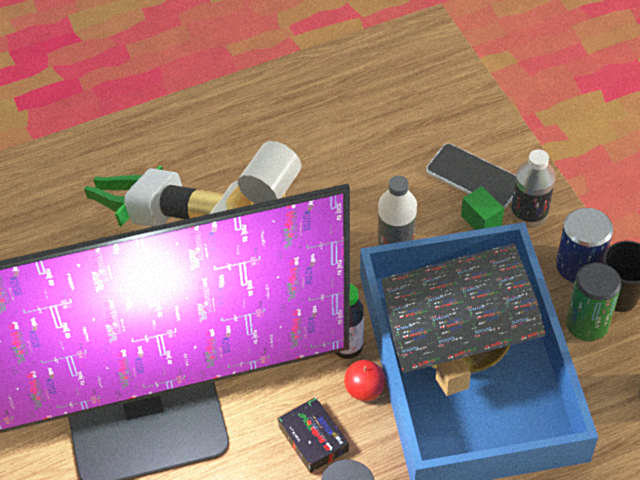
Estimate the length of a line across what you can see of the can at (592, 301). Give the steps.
Physical size ~ 6.5 cm
Opposite edges: (571, 296), (614, 307)
Apparent size = sqrt((614 - 571)**2 + (307 - 296)**2) = 44 px
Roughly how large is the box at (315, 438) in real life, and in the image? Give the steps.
Physical size ~ 9.3 cm
Opposite edges: (295, 408), (330, 460)
Apparent size = sqrt((330 - 295)**2 + (460 - 408)**2) = 63 px
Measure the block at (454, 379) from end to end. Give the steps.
Physical size ~ 4.6 cm
Opposite edges: (448, 361), (459, 391)
Apparent size = sqrt((459 - 448)**2 + (391 - 361)**2) = 32 px
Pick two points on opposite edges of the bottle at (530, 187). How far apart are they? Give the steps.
Physical size ~ 6.1 cm
Opposite edges: (514, 185), (552, 191)
Apparent size = sqrt((552 - 514)**2 + (191 - 185)**2) = 38 px
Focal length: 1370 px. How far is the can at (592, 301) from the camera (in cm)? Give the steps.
Depth = focal length * physical size / apparent size = 1370 * 6.5 / 44 = 202.4 cm
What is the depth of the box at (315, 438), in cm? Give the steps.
Depth = focal length * physical size / apparent size = 1370 * 9.3 / 63 = 202.2 cm
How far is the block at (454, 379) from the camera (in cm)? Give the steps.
Depth = focal length * physical size / apparent size = 1370 * 4.6 / 32 = 196.9 cm
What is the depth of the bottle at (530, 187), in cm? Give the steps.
Depth = focal length * physical size / apparent size = 1370 * 6.1 / 38 = 219.9 cm
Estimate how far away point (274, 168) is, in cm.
180.1
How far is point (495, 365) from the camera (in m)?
2.053
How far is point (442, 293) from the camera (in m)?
1.963
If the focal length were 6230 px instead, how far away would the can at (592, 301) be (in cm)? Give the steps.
Depth = focal length * physical size / apparent size = 6230 * 6.5 / 44 = 920.3 cm
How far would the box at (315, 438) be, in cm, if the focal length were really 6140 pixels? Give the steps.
Depth = focal length * physical size / apparent size = 6140 * 9.3 / 63 = 906.4 cm
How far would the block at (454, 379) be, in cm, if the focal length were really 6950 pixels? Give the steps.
Depth = focal length * physical size / apparent size = 6950 * 4.6 / 32 = 999.1 cm
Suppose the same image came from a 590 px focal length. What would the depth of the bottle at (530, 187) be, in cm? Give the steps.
Depth = focal length * physical size / apparent size = 590 * 6.1 / 38 = 94.7 cm
